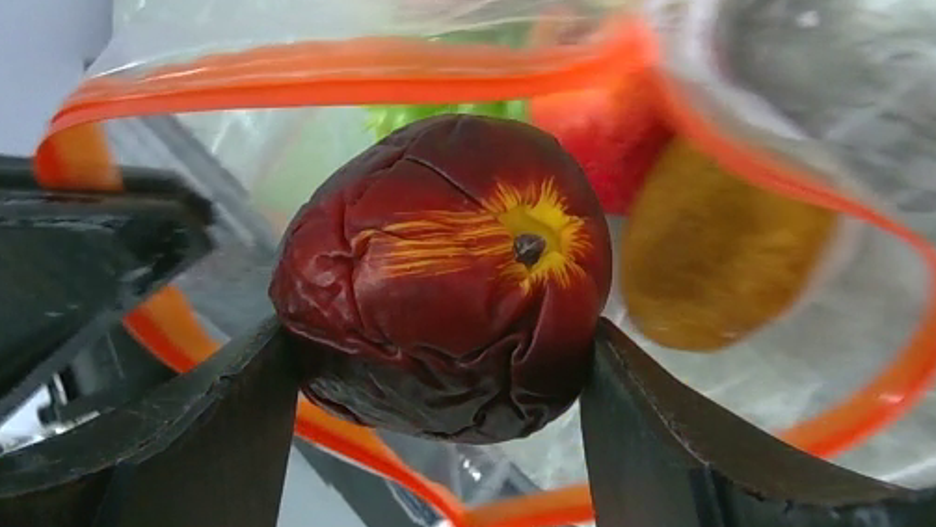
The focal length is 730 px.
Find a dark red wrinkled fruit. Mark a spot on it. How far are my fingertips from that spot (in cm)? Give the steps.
Where the fingertips would meet: at (438, 329), depth ≈ 14.9 cm
Dark red wrinkled fruit: at (451, 270), depth ≈ 11.9 cm
Ahead = object depth − fingertip depth = 11.9 − 14.9 = -3.0 cm
Right of the fingertips ≈ 0.3 cm
Down from the fingertips ≈ -1.3 cm
Total distance = √(ahead² + right² + down²) = √((-3.0)² + 0.3² + (-1.3)²) = 3.3 cm
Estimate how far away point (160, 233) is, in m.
0.133
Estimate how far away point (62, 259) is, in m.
0.128
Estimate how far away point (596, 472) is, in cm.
12.5
